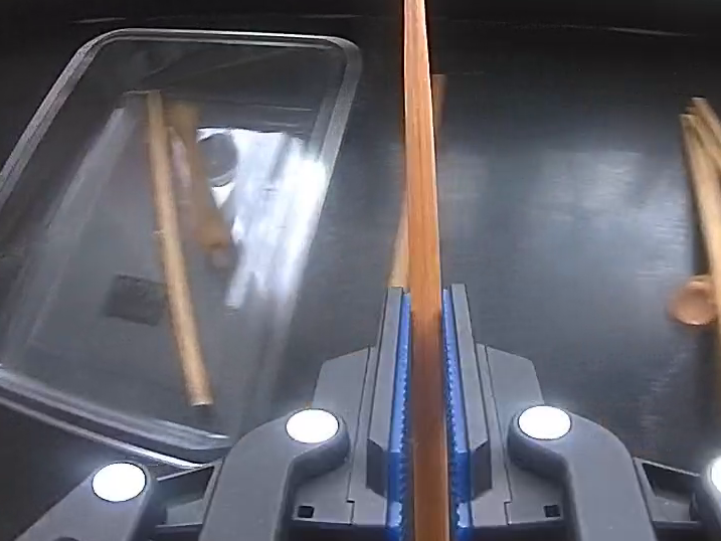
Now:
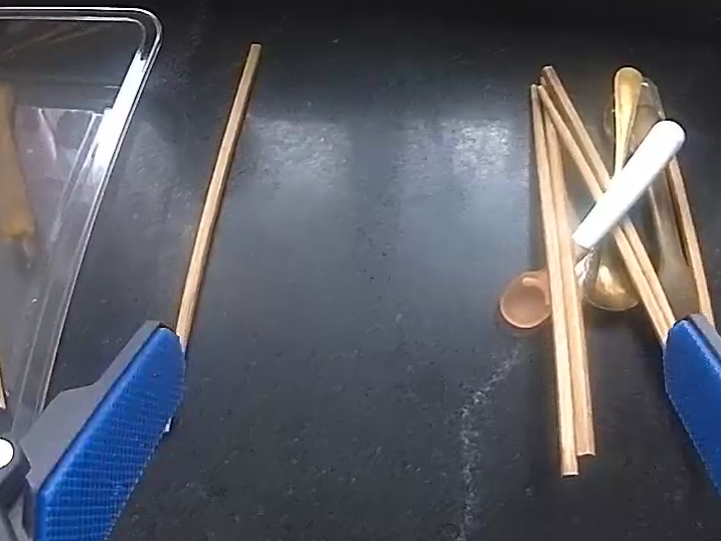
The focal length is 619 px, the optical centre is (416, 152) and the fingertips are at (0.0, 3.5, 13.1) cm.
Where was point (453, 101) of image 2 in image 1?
[609, 127]
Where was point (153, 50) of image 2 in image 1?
[351, 76]
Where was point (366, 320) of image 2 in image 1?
[551, 319]
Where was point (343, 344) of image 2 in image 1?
[535, 339]
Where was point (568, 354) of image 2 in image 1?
out of view
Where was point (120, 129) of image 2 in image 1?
[325, 146]
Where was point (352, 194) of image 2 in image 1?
[525, 208]
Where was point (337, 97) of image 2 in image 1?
[507, 122]
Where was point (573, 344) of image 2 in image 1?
out of view
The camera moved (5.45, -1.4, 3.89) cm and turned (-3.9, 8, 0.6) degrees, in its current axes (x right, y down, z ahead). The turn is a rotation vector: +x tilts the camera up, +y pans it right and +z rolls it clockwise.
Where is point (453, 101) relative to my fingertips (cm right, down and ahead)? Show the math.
Same point in image 1: (609, 127)
Lens distortion: too large to triangulate
Depth ≈ 37.4 cm
Right of the camera = (x - centre x) × depth / focal length = (453 - 416) × 37.4 / 619 = 2.2 cm
Down from the camera = (y - centre y) × depth / focal length = (101 - 152) × 37.4 / 619 = -3.1 cm
From the fingertips = (right, down, depth) - fingertips = (2.2, -3.1, 37.4) - (0.0, 3.5, 13.1) = (2.2, -6.6, 24.3) cm
If I closed now, would that point be between the fingertips? no
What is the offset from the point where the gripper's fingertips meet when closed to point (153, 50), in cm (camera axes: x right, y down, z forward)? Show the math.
Same point in image 1: (351, 76)
Lens distortion: too large to triangulate
Depth ≈ 31.8 cm
Right of the camera ≈ -14.6 cm
Down from the camera ≈ -5.6 cm
From the fingertips = (right, down, depth) - fingertips = (-14.6, -5.6, 31.8) - (0.0, 3.5, 13.1) = (-14.6, -9.1, 18.7) cm
If I closed now, would that point be between the fingertips? no
